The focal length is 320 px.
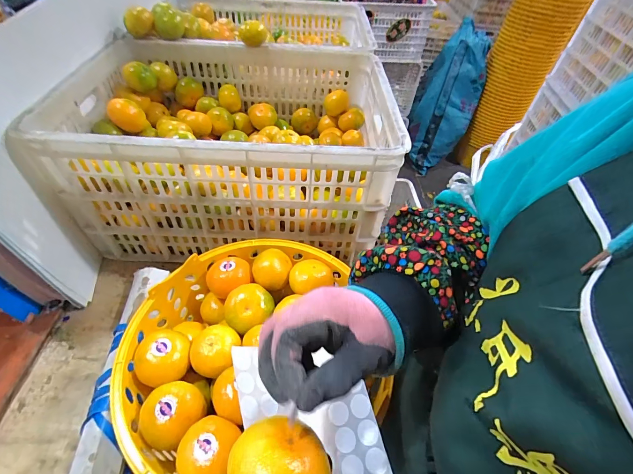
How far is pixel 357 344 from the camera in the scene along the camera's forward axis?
0.22 m

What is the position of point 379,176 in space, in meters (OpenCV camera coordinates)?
(0.101, -0.097, 0.513)

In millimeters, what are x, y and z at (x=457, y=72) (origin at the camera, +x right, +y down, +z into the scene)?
(775, -903, 1745)

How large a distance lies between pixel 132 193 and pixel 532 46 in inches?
81.29

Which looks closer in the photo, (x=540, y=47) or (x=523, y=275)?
(x=523, y=275)

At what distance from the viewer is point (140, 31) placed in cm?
72.2

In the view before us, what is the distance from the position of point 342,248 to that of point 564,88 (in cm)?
91.6

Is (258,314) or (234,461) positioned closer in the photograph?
(234,461)

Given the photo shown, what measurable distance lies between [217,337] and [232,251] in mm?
140

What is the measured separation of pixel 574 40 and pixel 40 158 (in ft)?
4.29

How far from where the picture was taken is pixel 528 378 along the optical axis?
0.576 feet

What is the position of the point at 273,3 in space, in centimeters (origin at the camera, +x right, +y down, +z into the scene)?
(-13.9, -76.4, 103.0)

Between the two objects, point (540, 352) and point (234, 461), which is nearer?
point (540, 352)

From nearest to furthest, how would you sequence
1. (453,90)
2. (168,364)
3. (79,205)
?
1. (168,364)
2. (79,205)
3. (453,90)

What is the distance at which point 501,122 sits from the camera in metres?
2.04

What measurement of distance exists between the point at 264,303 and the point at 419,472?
0.25 metres

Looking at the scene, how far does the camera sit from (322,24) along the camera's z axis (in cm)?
110.0

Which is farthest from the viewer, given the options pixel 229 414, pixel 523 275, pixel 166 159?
pixel 166 159

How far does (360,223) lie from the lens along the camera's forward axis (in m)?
0.61

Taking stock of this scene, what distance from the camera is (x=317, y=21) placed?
1.07 meters

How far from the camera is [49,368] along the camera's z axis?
54.0cm

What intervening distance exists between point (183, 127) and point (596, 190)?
668mm

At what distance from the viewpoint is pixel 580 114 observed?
0.776 ft
